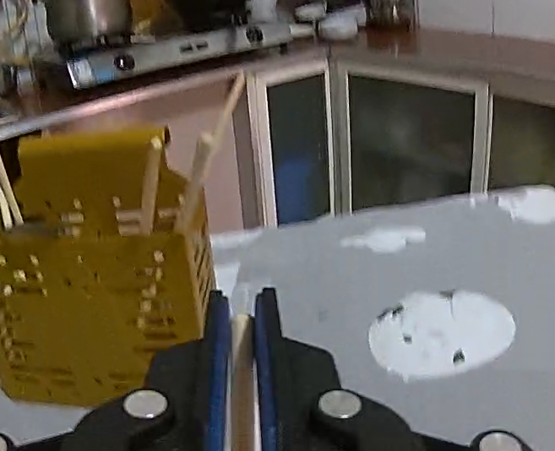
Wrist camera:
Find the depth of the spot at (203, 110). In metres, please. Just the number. 1.385
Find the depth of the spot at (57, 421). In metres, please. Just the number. 0.307
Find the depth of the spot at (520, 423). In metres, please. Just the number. 0.282
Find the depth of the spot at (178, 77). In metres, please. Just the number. 1.259
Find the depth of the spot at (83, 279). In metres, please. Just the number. 0.275
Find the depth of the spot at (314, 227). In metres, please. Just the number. 0.512
